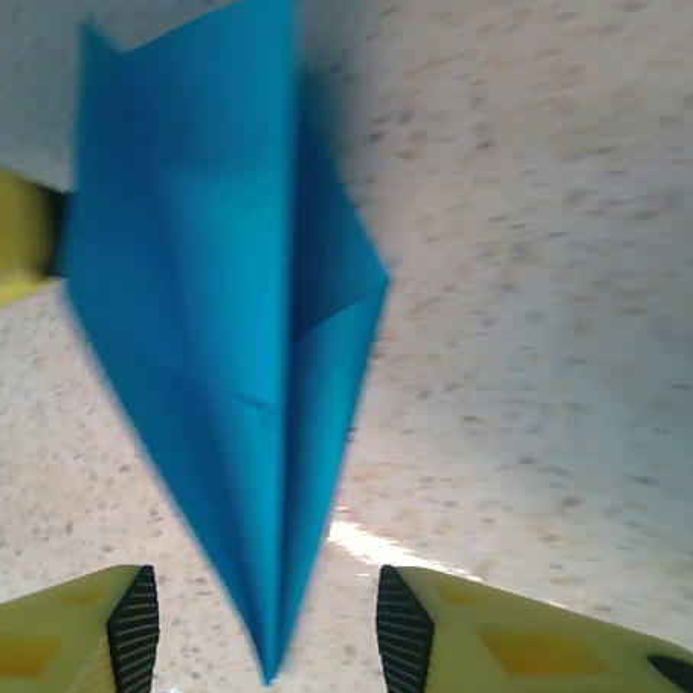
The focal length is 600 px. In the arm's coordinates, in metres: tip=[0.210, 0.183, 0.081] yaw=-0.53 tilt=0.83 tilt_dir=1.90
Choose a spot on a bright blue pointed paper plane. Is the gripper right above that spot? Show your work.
Bright blue pointed paper plane: at (228, 281)
Spot straight below the gripper: (458, 517)
Offset right in the picture ≈ -0.051 m
Offset up in the picture ≈ 0.063 m
Picture right, in the arm's axes = (cos(yaw), sin(yaw)) = (cos(-0.53), sin(-0.53)) = (0.863, -0.506)
Picture up, in the arm's axes = (-sin(yaw), cos(yaw)) = (0.506, 0.863)
Move = offset right × picture right + offset up × picture up = -0.051 × (0.863, -0.506) + 0.063 × (0.506, 0.863) = (-0.012, 0.080) m
Goal = tip + move = (0.210, 0.183) + (-0.012, 0.080) = (0.198, 0.263) m
Distance to move = √((-0.012)² + 0.080²) = 0.081 m
Lined up (within 0.02 m)? 0.081 ≥ 0.02, so no
